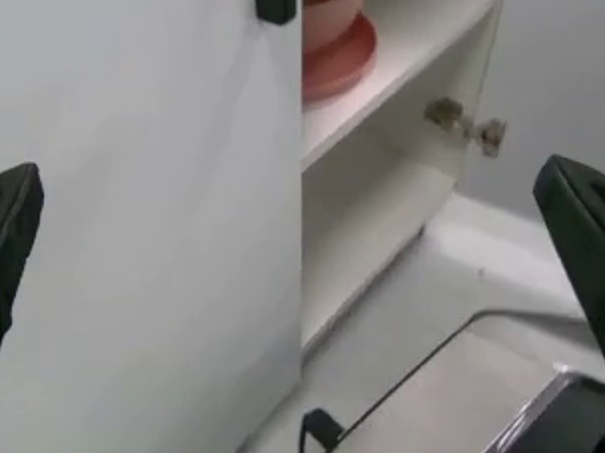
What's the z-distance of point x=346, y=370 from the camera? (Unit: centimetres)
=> 84.0
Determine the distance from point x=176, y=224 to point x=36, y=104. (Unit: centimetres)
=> 13.1
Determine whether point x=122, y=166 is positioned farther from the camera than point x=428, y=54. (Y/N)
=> N
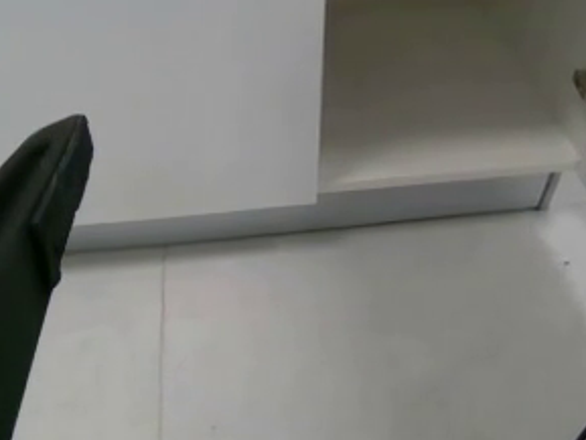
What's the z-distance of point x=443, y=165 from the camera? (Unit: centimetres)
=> 88.0
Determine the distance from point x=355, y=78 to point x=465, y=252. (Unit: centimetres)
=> 30.1
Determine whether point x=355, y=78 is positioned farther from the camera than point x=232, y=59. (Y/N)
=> Y
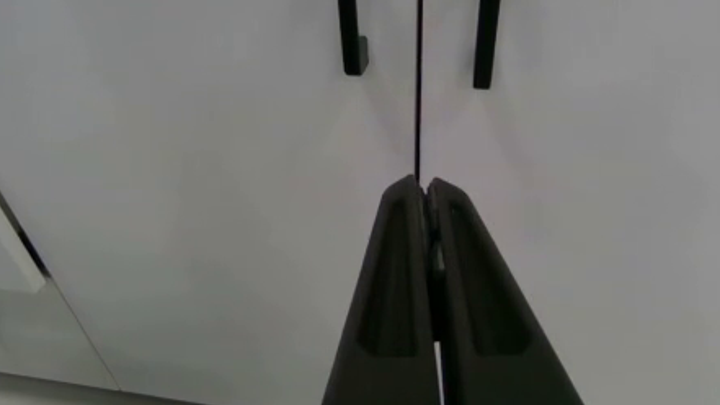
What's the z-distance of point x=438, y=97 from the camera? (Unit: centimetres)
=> 32.4
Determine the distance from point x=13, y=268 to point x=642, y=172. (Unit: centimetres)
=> 59.2
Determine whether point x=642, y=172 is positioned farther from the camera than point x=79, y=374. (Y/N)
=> N
